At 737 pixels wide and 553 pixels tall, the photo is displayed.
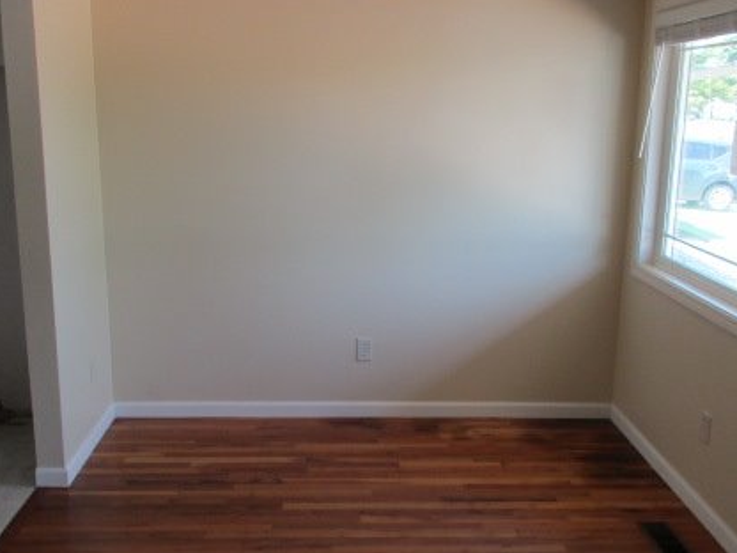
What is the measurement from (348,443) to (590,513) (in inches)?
48.1

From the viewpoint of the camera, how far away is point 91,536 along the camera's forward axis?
3.03m

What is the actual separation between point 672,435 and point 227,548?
6.58 feet

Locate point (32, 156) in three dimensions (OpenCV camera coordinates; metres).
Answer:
(-1.34, -0.48, 3.15)

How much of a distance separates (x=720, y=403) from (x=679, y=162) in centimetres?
120

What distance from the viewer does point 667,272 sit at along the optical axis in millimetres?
3772

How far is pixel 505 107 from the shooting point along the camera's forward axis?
12.9ft

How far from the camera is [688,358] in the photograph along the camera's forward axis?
11.1ft

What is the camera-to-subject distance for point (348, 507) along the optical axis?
328 cm

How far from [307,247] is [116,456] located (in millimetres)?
1384

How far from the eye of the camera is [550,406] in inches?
168

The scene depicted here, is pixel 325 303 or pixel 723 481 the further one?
pixel 325 303

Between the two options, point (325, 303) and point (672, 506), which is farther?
point (325, 303)

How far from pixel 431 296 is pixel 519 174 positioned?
77cm

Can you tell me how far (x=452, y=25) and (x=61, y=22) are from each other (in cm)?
179

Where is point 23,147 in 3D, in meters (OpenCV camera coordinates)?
(-1.38, -0.51, 3.14)

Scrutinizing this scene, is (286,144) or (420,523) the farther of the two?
(286,144)

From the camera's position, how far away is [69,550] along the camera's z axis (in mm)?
2925

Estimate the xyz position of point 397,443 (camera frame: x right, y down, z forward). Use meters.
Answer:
(0.15, 0.84, 3.93)

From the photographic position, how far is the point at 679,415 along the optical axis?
346 centimetres

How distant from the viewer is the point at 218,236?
13.2 ft
